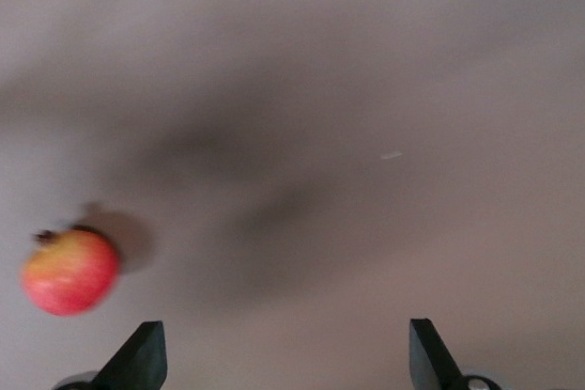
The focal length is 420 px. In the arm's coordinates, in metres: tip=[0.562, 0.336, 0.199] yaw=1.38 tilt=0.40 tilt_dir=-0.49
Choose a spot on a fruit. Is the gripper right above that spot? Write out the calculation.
Fruit: at (68, 275)
Where the gripper would land: (327, 133)
Gap right in the picture ~ -0.220 m
Gap up in the picture ~ -0.112 m
Picture right, in the arm's axes = (cos(yaw), sin(yaw)) = (cos(1.38), sin(1.38)) = (0.190, 0.982)
Picture up, in the arm's axes = (-sin(yaw), cos(yaw)) = (-0.982, 0.190)
Move = gap right * picture right + gap up * picture up = -0.220 * (0.190, 0.982) + (-0.112) * (-0.982, 0.190) = (0.068, -0.237) m
New position = tip + move = (0.562, 0.336) + (0.068, -0.237) = (0.630, 0.099) m
Distance to move = sqrt(0.068**2 + (-0.237)**2) = 0.247 m
Lined up (within 0.02 m)? 0.247 >= 0.02, so no
